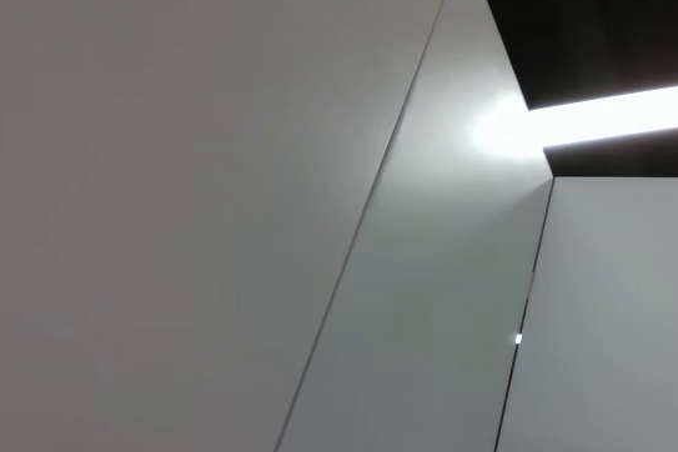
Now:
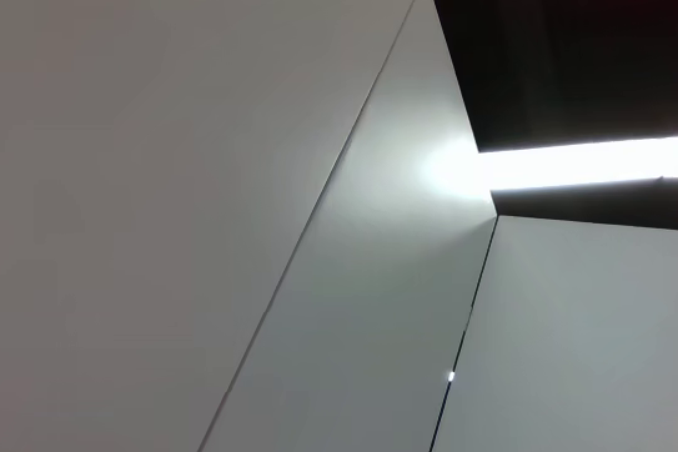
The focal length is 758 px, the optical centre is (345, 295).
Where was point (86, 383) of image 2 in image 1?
[174, 375]
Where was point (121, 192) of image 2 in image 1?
[191, 193]
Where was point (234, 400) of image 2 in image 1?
[308, 380]
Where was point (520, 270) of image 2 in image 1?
[580, 230]
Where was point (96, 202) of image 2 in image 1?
[169, 205]
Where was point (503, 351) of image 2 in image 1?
[568, 313]
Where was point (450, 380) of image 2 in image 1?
[517, 342]
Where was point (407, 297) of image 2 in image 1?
[467, 268]
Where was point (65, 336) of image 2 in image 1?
[152, 332]
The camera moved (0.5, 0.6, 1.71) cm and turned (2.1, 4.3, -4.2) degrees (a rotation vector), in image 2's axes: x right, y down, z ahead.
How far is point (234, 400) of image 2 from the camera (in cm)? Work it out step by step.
Match in image 1: (308, 380)
Lens distortion: small
Without the rotation = (308, 380) rotated by (-2.1, -4.3, 4.2) degrees = (243, 404)
Disparity in x = 243 - 234 = 9 px, too small to triangulate
Depth by eye: about 56.9 cm
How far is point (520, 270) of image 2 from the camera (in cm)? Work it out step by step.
Match in image 1: (580, 230)
Lens distortion: small
Without the rotation = (580, 230) rotated by (-2.1, -4.3, 4.2) degrees = (522, 274)
Disparity in y = 274 - 270 = 4 px, too small to triangulate
Depth by eye: about 110.5 cm
